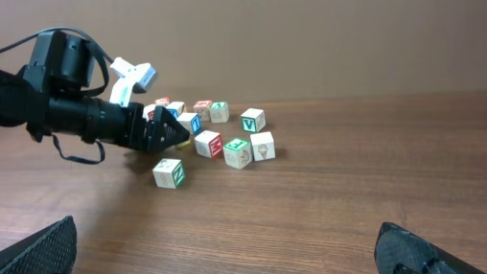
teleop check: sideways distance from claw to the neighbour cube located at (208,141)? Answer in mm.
Left: 29 mm.
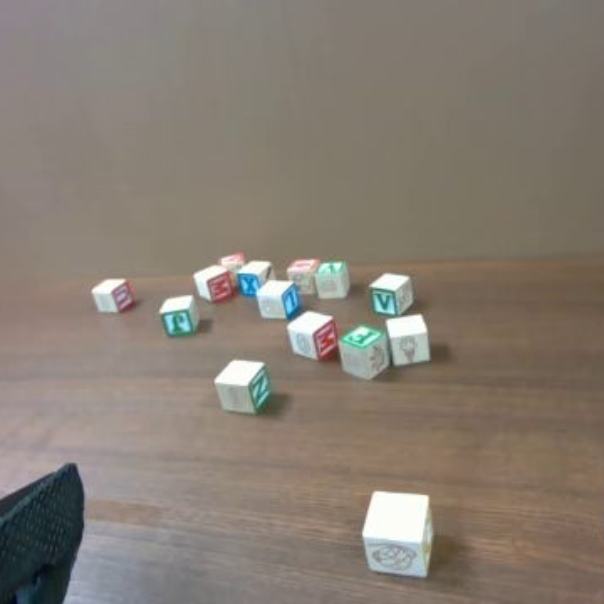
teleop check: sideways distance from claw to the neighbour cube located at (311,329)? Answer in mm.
Left: 32 mm.
